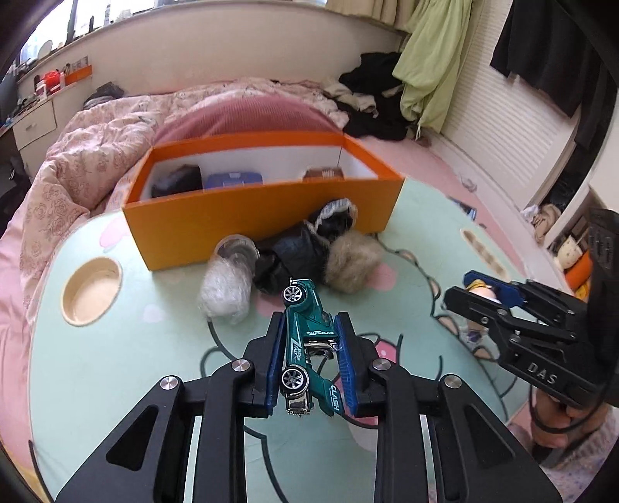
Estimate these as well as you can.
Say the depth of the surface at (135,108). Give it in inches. 20.8in.
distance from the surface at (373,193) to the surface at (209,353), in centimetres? 18.3cm.
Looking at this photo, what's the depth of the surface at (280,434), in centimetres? 11.1cm.
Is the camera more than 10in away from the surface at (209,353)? No.
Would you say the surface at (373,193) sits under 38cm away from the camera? Yes.
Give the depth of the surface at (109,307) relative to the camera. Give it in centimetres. 14.3cm.
